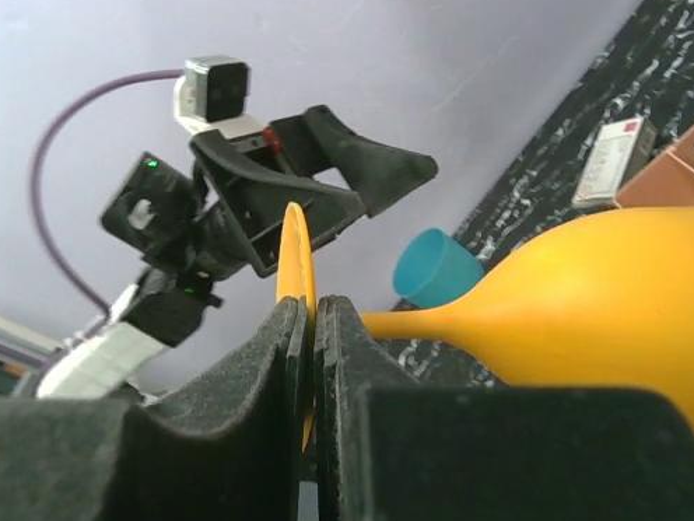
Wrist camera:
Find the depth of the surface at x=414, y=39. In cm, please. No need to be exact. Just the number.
77
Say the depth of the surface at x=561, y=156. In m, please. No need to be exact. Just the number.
0.75
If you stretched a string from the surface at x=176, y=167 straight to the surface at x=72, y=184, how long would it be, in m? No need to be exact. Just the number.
0.15
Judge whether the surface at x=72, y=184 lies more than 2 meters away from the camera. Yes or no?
No.
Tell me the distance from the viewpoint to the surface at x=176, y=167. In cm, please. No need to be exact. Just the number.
80
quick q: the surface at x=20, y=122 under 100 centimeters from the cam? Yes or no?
Yes.
